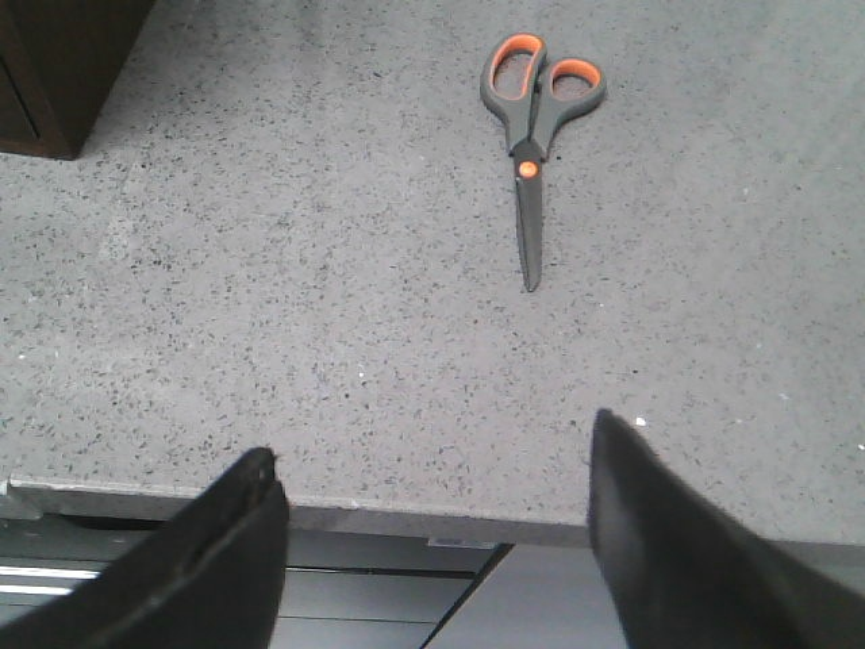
<question>by how far is the scissors at (x=533, y=115) above or below the gripper axis in the wrist cam image
I need it in m.</question>
<answer>0.038 m up</answer>
<question>Tell me the sideways offset of the scissors at (x=533, y=115) relative to the end effector. I need it in m.</question>
<answer>0.059 m to the right</answer>
<question>In this picture, how far from the camera is the scissors at (x=533, y=115), in m?</question>
<answer>0.408 m</answer>
